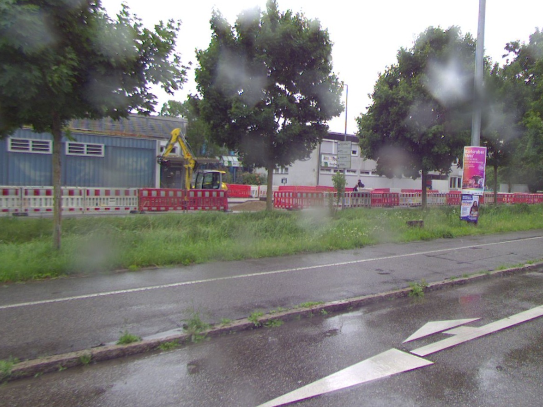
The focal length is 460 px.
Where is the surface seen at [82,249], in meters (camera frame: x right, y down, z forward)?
(-3.18, 0.76, 8.32)

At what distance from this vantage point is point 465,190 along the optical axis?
49.5 ft

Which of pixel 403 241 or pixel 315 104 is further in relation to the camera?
pixel 315 104

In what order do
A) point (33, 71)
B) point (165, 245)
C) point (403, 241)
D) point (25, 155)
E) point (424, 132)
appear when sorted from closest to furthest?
point (33, 71)
point (165, 245)
point (403, 241)
point (424, 132)
point (25, 155)

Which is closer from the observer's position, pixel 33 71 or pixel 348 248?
pixel 33 71

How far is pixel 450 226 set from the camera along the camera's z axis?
1339 cm

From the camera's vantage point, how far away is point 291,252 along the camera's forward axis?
9.70 meters

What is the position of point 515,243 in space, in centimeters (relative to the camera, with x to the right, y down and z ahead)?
(648, 104, 1155)

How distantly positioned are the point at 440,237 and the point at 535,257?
3.50m

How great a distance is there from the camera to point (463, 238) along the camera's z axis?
492 inches

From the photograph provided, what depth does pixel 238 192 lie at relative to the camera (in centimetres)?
3887

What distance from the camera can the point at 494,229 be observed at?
14759 millimetres

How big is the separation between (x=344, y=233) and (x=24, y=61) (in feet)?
25.6

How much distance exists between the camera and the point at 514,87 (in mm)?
28290

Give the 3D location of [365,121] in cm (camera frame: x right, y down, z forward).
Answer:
(520, -436, 2486)

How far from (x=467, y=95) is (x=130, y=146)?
71.1 ft

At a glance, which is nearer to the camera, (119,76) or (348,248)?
(119,76)

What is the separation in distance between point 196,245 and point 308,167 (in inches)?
1401

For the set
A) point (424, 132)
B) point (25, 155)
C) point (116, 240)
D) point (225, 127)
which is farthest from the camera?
point (25, 155)

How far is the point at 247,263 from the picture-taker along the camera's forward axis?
849 centimetres

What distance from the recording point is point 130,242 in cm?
973

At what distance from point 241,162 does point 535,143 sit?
12525mm

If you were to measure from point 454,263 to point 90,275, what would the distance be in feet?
21.2
